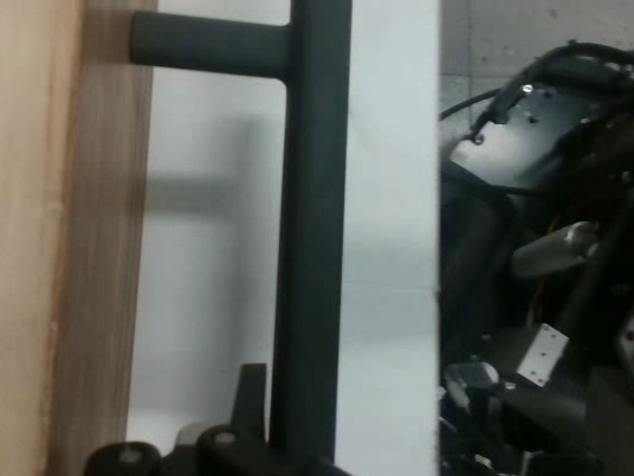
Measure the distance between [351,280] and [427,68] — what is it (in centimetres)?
8.3

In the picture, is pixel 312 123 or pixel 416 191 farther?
pixel 416 191

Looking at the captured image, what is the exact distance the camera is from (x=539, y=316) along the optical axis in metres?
0.630

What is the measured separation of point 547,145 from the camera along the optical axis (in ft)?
2.213

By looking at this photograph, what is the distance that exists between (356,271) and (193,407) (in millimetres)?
73

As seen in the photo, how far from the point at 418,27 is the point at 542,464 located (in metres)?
0.417

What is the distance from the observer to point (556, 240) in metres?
0.586

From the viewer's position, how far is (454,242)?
26.07 inches

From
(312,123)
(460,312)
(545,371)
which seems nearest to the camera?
(312,123)

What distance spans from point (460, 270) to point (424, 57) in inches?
16.29

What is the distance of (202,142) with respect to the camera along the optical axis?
255 mm

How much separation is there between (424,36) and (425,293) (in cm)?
9.5

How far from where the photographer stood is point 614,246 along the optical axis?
521 millimetres

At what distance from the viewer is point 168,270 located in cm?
24.7

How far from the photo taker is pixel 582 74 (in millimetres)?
658

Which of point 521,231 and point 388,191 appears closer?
point 388,191

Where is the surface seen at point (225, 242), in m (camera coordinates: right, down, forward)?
(-0.032, 0.001, 0.251)

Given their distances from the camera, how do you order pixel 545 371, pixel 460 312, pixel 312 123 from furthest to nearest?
1. pixel 460 312
2. pixel 545 371
3. pixel 312 123

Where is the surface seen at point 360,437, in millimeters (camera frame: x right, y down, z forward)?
(15, 68, 244)

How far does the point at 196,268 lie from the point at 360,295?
5.8 cm

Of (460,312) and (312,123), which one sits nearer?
(312,123)

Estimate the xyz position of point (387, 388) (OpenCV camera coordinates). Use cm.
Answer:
(2.4, 5.2, 24.7)

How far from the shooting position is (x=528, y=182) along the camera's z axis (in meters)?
0.670
